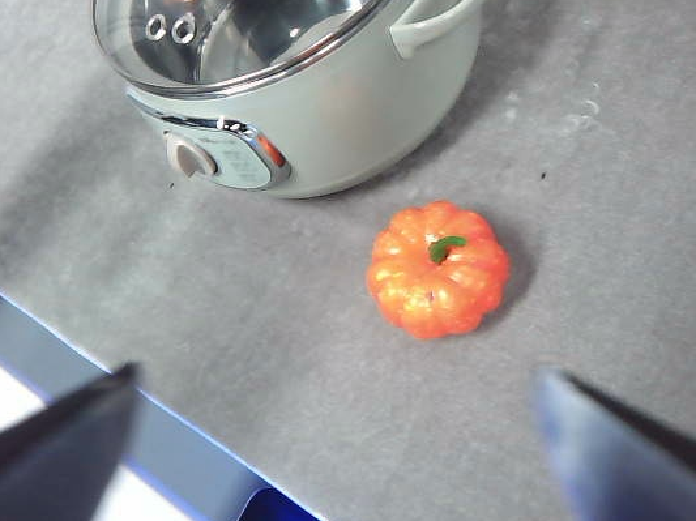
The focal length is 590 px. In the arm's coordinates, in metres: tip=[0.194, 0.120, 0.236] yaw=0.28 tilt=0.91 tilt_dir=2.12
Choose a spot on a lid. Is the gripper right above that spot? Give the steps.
Lid: pixel (189, 22)
Where the gripper would land: (467, 497)
Offset right in the image ≈ -0.174 m
Offset up in the image ≈ 0.348 m
Image right, in the arm's axes = (cos(yaw), sin(yaw)) = (cos(0.28), sin(0.28)) = (0.961, 0.276)
Image up, in the arm's axes = (-sin(yaw), cos(yaw)) = (-0.276, 0.961)
Move = offset right · image right + offset up · image up = -0.174 · (0.961, 0.276) + 0.348 · (-0.276, 0.961) = (-0.263, 0.286) m
Target = tip + move = (0.194, 0.120) + (-0.263, 0.286) = (-0.069, 0.406) m
Distance to move = √((-0.263)² + 0.286²) = 0.389 m
Lined up (within 0.02 m)? 0.389 ≥ 0.02, so no
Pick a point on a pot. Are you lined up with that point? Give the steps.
Pot: pixel (287, 75)
Where the gripper would land: (467, 497)
Offset right in the image ≈ -0.059 m
Offset up in the image ≈ 0.198 m
Image right, in the arm's axes = (cos(yaw), sin(yaw)) = (cos(0.28), sin(0.28)) = (0.961, 0.276)
Image up, in the arm's axes = (-sin(yaw), cos(yaw)) = (-0.276, 0.961)
Move = offset right · image right + offset up · image up = -0.059 · (0.961, 0.276) + 0.198 · (-0.276, 0.961) = (-0.111, 0.174) m
Target = tip + move = (0.194, 0.120) + (-0.111, 0.174) = (0.083, 0.294) m
Distance to move = √((-0.111)² + 0.174²) = 0.206 m
Lined up (within 0.02 m)? 0.206 ≥ 0.02, so no
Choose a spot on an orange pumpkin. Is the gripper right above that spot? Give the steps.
Orange pumpkin: pixel (439, 270)
Where the gripper would land: (467, 497)
Offset right in the image ≈ 0.002 m
Offset up in the image ≈ 0.113 m
Image right, in the arm's axes = (cos(yaw), sin(yaw)) = (cos(0.28), sin(0.28)) = (0.961, 0.276)
Image up, in the arm's axes = (-sin(yaw), cos(yaw)) = (-0.276, 0.961)
Move = offset right · image right + offset up · image up = 0.002 · (0.961, 0.276) + 0.113 · (-0.276, 0.961) = (-0.029, 0.109) m
Target = tip + move = (0.194, 0.120) + (-0.029, 0.109) = (0.165, 0.229) m
Distance to move = √((-0.029)² + 0.109²) = 0.113 m
Lined up (within 0.02 m)? 0.113 ≥ 0.02, so no
